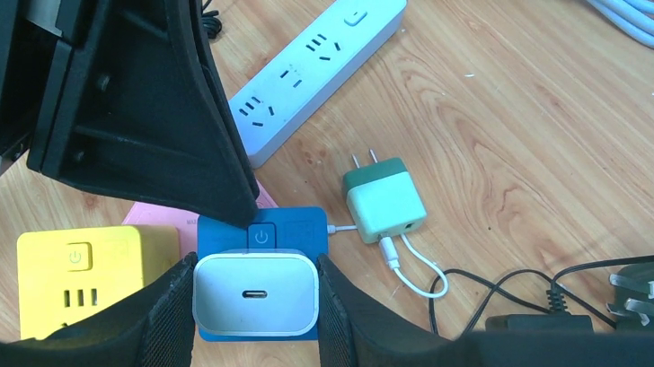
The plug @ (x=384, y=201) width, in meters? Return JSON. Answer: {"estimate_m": 0.04}
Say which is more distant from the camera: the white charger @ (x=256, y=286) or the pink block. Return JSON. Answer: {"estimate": "pink block"}
